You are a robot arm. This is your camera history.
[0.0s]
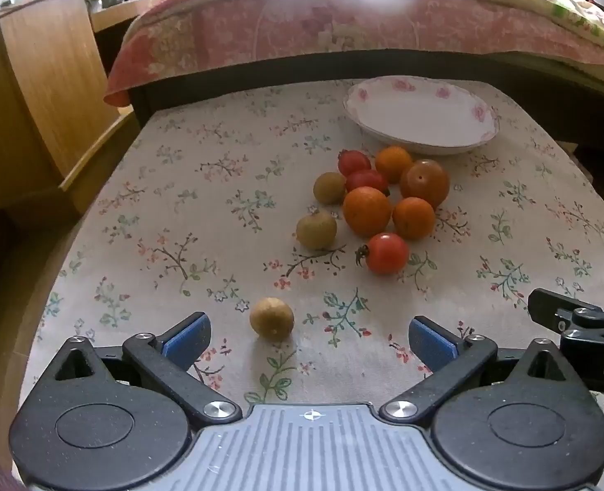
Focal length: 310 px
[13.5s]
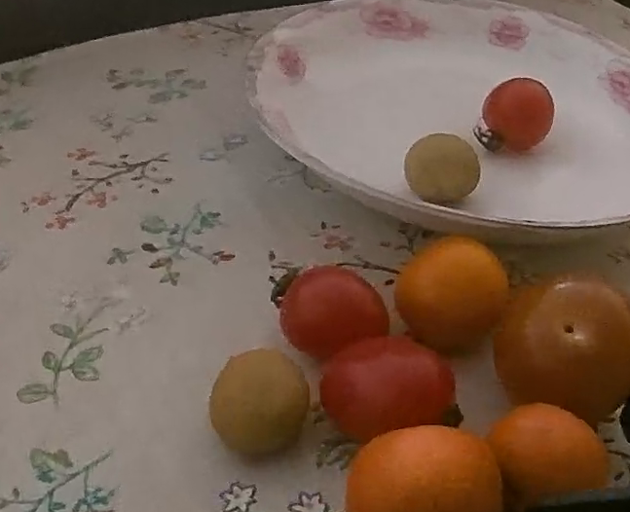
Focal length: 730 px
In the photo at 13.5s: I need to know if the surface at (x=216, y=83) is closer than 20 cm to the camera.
No.

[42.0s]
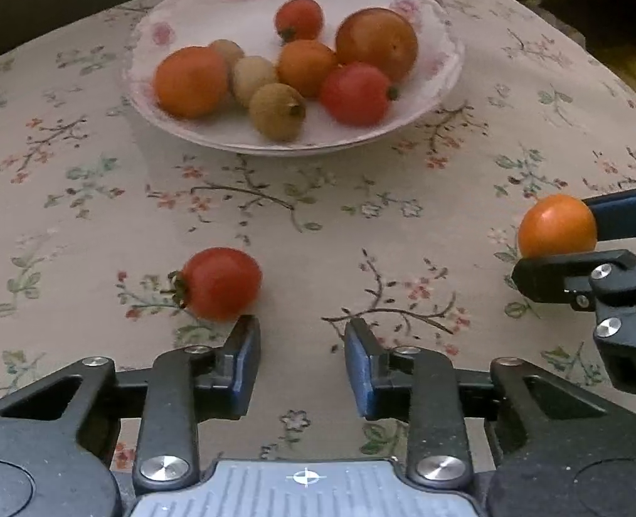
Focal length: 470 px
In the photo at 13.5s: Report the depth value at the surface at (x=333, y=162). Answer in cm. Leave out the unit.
26.8

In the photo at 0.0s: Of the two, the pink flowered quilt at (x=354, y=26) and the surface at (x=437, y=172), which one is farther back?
pink flowered quilt at (x=354, y=26)

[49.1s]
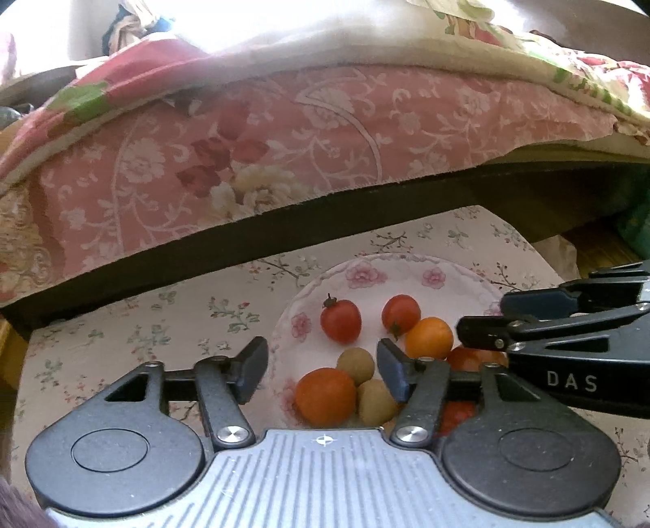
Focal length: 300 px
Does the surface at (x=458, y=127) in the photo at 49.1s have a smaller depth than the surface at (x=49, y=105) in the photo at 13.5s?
Yes.

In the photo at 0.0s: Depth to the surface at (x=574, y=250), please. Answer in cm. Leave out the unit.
19.7

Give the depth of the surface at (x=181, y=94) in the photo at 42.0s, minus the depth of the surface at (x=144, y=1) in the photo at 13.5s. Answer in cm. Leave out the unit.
-16.6

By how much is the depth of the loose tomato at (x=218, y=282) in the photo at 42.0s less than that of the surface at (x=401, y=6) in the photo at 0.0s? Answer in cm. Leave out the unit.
18.4

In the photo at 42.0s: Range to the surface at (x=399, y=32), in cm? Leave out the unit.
21.2

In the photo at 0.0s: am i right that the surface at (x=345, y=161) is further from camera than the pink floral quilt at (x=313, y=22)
No.

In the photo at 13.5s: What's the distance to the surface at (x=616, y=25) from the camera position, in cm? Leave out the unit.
41.2

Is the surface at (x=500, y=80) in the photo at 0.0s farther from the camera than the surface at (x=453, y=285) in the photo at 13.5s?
Yes.

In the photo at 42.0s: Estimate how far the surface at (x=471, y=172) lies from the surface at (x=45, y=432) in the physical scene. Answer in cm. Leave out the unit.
20.7

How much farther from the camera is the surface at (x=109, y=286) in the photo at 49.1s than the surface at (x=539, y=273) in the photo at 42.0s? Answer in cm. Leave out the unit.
9.3

